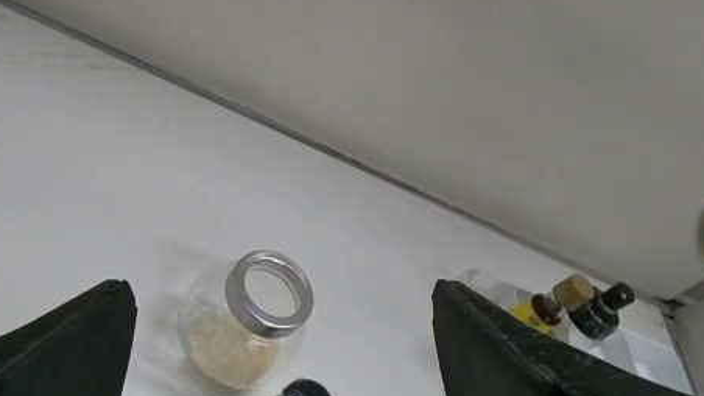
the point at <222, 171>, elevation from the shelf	0.0 centimeters
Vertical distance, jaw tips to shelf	34.2 centimeters
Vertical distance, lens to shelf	45.5 centimeters
